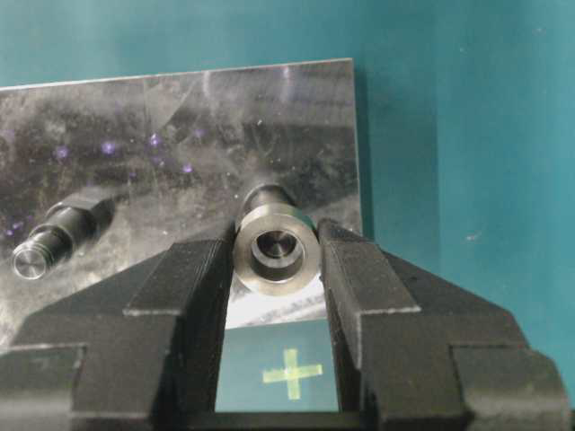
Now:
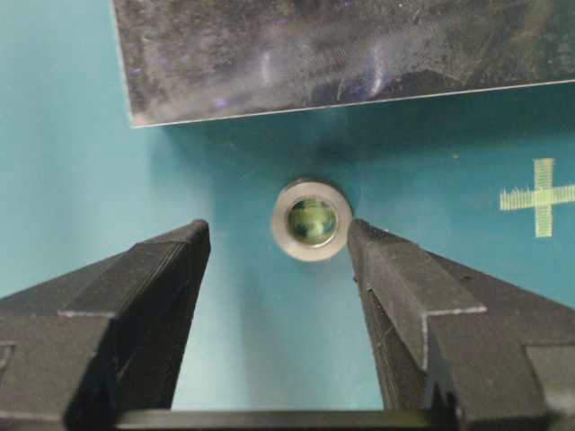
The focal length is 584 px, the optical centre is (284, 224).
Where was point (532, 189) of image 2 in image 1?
[284, 368]
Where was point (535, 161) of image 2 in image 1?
[285, 351]
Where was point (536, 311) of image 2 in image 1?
on the gripper
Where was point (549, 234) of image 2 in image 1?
[298, 397]
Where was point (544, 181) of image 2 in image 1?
[292, 363]
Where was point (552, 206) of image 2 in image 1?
[299, 379]
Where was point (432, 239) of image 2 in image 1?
[218, 402]
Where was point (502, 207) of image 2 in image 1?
[265, 381]
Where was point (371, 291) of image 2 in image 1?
on the gripper
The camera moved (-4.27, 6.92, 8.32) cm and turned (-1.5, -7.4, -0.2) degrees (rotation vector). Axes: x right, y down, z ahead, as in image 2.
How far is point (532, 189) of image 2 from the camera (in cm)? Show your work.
In image 1: (284, 368)
Lens distortion: small
With the camera's turn undone = (284, 368) rotated by (1.5, 7.4, 0.2) degrees = (359, 353)
Parallax in x = 359 - 532 = -173 px
Pixels from centre = 359 - 284 = 75 px
Depth = (focal length * move right - pixels from centre * move ahead) / parallax = (584 * (-4.27) - 75 * 8.32) / (-173) = (-2493.68 - 624) / (-173) = -3117.68 / (-173) = 18.0 cm
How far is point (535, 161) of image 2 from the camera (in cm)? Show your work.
In image 1: (285, 351)
Lens distortion: small
With the camera's turn undone = (285, 351) rotated by (1.5, 7.4, 0.2) degrees = (360, 336)
Parallax in x = 360 - 535 = -175 px
Pixels from centre = 360 - 284 = 76 px
Depth = (focal length * move right - pixels from centre * move ahead) / parallax = (584 * (-4.27) - 76 * 8.32) / (-175) = (-2493.68 - 632.32) / (-175) = -3126 / (-175) = 17.9 cm
